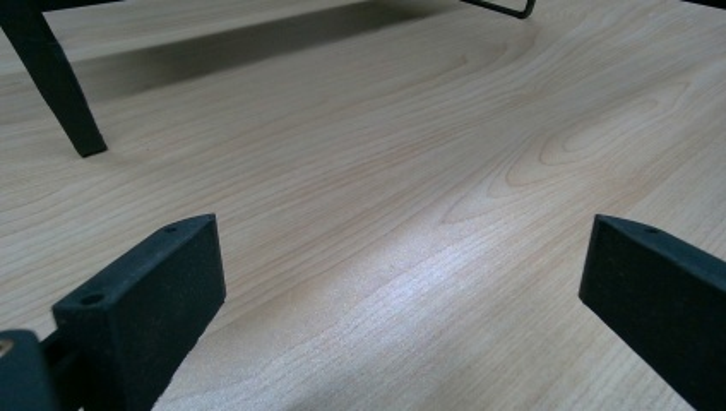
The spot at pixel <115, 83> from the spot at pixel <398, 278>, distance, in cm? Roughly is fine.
22 centimeters.
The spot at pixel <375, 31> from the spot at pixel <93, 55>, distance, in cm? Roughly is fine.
21 centimeters.
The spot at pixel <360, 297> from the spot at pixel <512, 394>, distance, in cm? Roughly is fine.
5 centimeters.
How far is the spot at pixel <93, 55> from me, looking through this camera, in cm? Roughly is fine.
26 centimeters.
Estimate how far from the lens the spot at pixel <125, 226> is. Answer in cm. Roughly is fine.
14 centimeters.
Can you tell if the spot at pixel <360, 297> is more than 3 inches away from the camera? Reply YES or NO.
YES.
